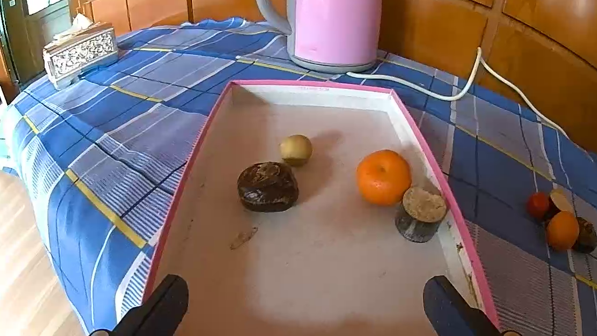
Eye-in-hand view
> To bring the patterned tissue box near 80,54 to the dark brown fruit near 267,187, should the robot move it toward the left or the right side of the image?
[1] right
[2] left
[1] right
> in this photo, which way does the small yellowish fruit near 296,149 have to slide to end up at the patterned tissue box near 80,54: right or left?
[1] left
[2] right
[1] left
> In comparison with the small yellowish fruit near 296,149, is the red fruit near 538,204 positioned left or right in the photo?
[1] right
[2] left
[1] right
